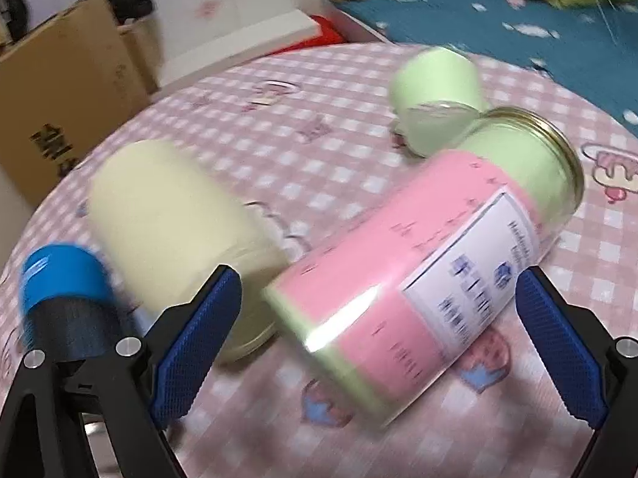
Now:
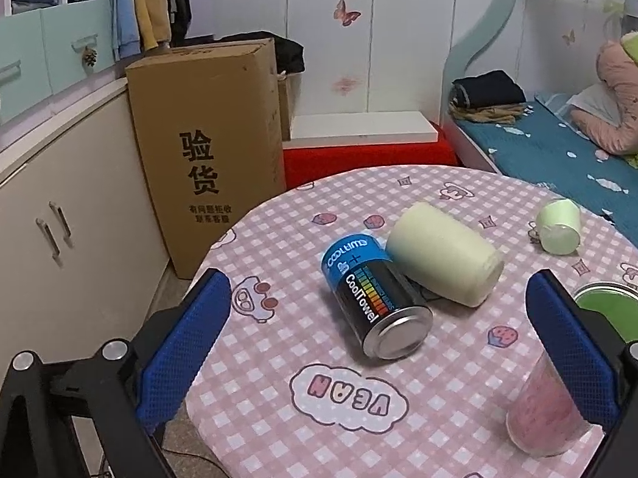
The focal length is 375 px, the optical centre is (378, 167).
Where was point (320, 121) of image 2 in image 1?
[192, 56]
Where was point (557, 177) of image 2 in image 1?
[465, 36]
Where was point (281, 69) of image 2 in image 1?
[124, 19]
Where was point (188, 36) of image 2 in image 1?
[30, 27]
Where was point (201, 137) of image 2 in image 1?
[51, 130]
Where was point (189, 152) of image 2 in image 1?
[48, 151]
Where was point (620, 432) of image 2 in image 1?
on the gripper
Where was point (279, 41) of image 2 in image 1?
out of view
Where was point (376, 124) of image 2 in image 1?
[250, 37]
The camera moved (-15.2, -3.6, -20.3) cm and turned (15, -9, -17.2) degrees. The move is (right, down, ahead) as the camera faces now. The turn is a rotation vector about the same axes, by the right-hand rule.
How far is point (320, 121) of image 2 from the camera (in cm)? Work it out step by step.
Same point in image 1: (192, 56)
Lens distortion: too large to triangulate
Depth ≈ 172.2 cm
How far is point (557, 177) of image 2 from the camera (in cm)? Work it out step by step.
Same point in image 1: (465, 36)
Lens distortion: too large to triangulate
Depth ≈ 119.4 cm
